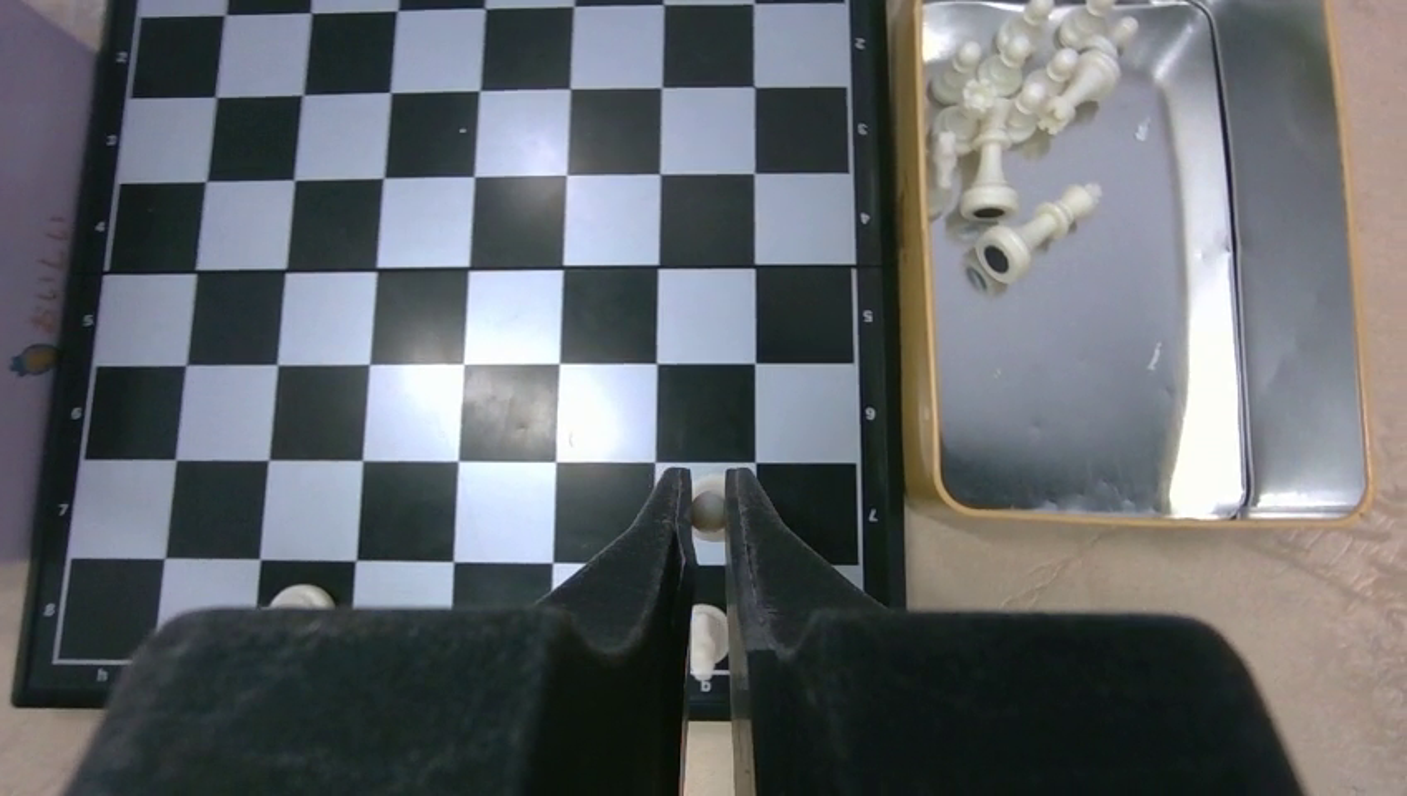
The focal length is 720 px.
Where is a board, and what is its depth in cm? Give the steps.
Pixel: (481, 274)
Edge pixels: (63, 352), (891, 352)
Size in pixels = 891 - 63 = 828 px
True size ≈ 27.5 cm
Distance = focal length × true size / size in pixels = 720 × 27.5 / 828 = 23.9 cm
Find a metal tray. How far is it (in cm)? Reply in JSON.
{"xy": [1145, 373], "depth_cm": 23.8}
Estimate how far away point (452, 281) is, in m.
0.24
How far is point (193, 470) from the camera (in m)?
0.23
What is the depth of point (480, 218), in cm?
24.0
